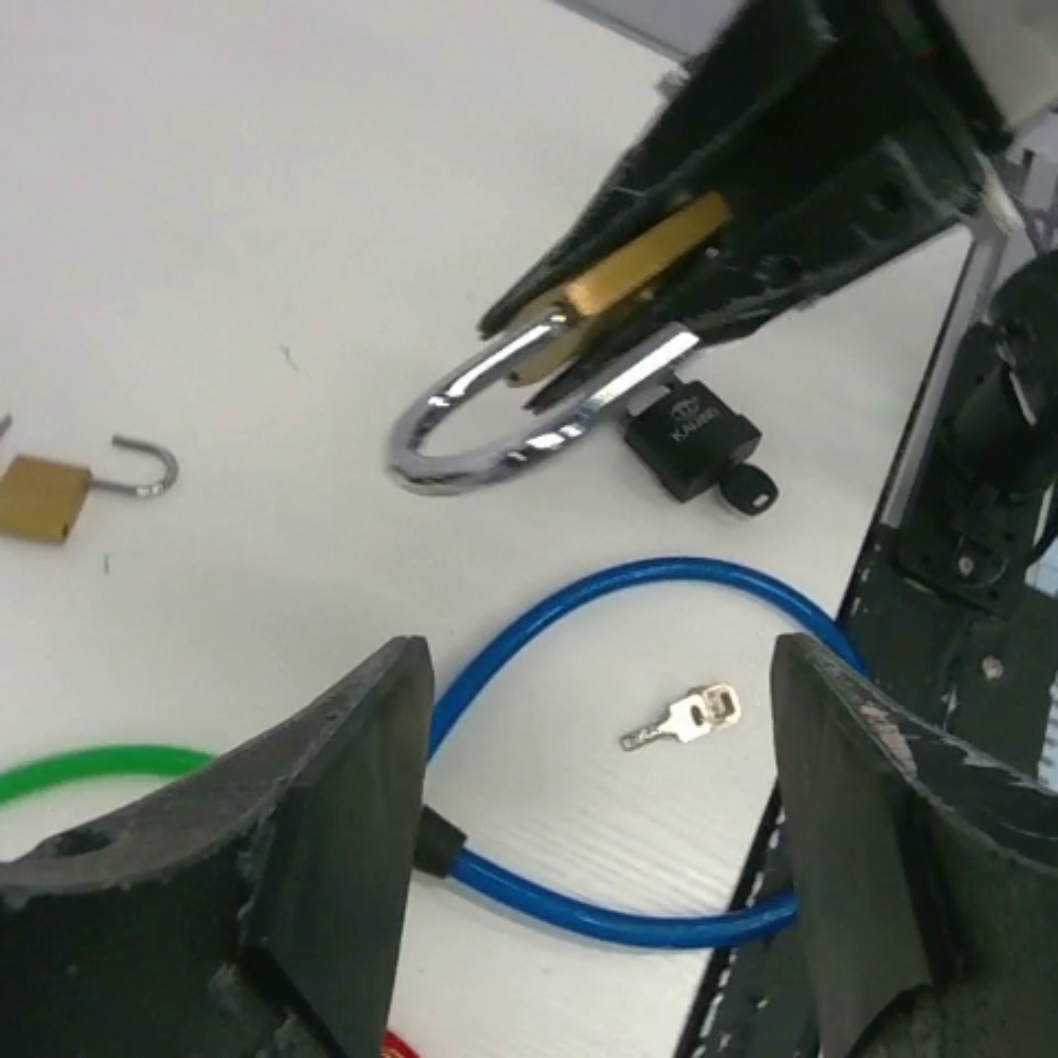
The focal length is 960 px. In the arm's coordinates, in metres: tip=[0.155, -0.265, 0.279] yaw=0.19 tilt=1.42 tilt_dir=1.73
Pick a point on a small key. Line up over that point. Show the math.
Small key: at (706, 710)
Going straight down, the gripper lands at: (479, 919)
Offset right in the picture ≈ 0.097 m
Offset up in the picture ≈ 0.091 m
Picture right, in the arm's axes = (cos(yaw), sin(yaw)) = (cos(0.19), sin(0.19)) = (0.982, 0.189)
Picture up, in the arm's axes = (-sin(yaw), cos(yaw)) = (-0.189, 0.982)
Move = offset right × picture right + offset up × picture up = 0.097 × (0.982, 0.189) + 0.091 × (-0.189, 0.982) = (0.078, 0.108) m
Target = tip + move = (0.155, -0.265) + (0.078, 0.108) = (0.233, -0.157) m
Length of the move = √(0.078² + 0.108²) = 0.133 m
Lined up before moving (within 0.02 m)? 0.133 ≥ 0.02, so no
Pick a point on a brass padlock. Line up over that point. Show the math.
Brass padlock: at (38, 494)
Going straight down, the gripper lands at: (479, 919)
Offset right in the picture ≈ -0.202 m
Offset up in the picture ≈ 0.164 m
Picture right, in the arm's axes = (cos(yaw), sin(yaw)) = (cos(0.19), sin(0.19)) = (0.982, 0.189)
Picture up, in the arm's axes = (-sin(yaw), cos(yaw)) = (-0.189, 0.982)
Move = offset right × picture right + offset up × picture up = -0.202 × (0.982, 0.189) + 0.164 × (-0.189, 0.982) = (-0.229, 0.123) m
Target = tip + move = (0.155, -0.265) + (-0.229, 0.123) = (-0.074, -0.142) m
Length of the move = √((-0.229)² + 0.123²) = 0.260 m
Lined up before moving (within 0.02 m)? 0.260 ≥ 0.02, so no
